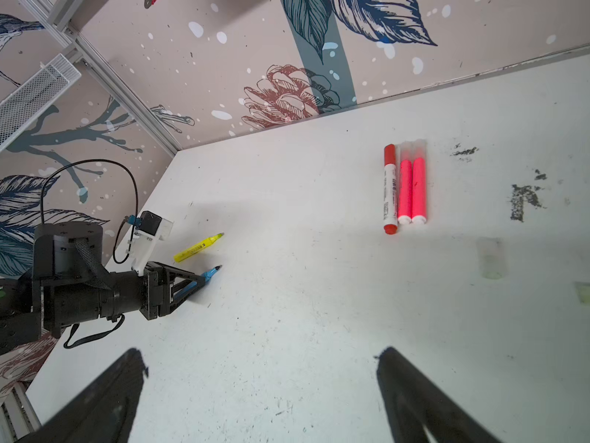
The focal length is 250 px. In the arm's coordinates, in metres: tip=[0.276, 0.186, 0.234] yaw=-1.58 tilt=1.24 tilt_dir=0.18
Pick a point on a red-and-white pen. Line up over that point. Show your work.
Red-and-white pen: at (390, 192)
Going straight down, the gripper lands at: (369, 417)
Offset right in the picture ≈ 0.097 m
Offset up in the picture ≈ 0.226 m
Picture right, in the arm's axes = (cos(yaw), sin(yaw)) = (cos(-1.58), sin(-1.58)) = (-0.009, -1.000)
Picture up, in the arm's axes = (-sin(yaw), cos(yaw)) = (1.000, -0.009)
Move = offset right × picture right + offset up × picture up = 0.097 × (-0.009, -1.000) + 0.226 × (1.000, -0.009) = (0.225, -0.099) m
Goal = tip + move = (0.276, 0.186) + (0.225, -0.099) = (0.501, 0.087) m
Length of the move = √(0.225² + (-0.099)²) = 0.246 m
Lined up already (within 0.02 m)? 0.246 ≥ 0.02, so no
